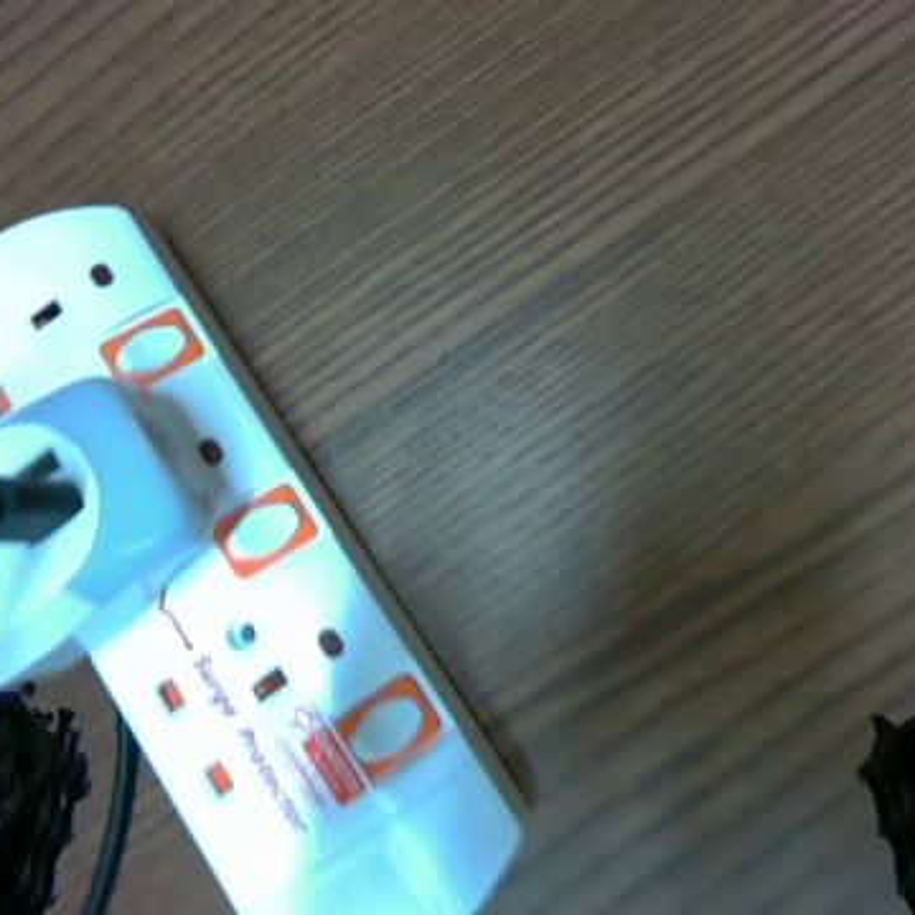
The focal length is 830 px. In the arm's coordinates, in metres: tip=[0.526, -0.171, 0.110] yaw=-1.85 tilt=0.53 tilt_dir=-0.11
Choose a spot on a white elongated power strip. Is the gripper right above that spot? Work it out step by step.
White elongated power strip: pixel (341, 791)
Spot straight below the gripper: (538, 632)
Gap right in the image ≈ -0.044 m
Gap up in the image ≈ -0.033 m
Image right, in the arm's axes = (cos(yaw), sin(yaw)) = (cos(-1.85), sin(-1.85)) = (-0.276, -0.961)
Image up, in the arm's axes = (-sin(yaw), cos(yaw)) = (0.961, -0.276)
Move = gap right × image right + gap up × image up = -0.044 × (-0.276, -0.961) + (-0.033) × (0.961, -0.276) = (-0.020, 0.051) m
Target = tip + move = (0.526, -0.171) + (-0.020, 0.051) = (0.506, -0.120) m
Length of the move = √((-0.020)² + 0.051²) = 0.055 m
Lined up (within 0.02 m)? 0.055 ≥ 0.02, so no
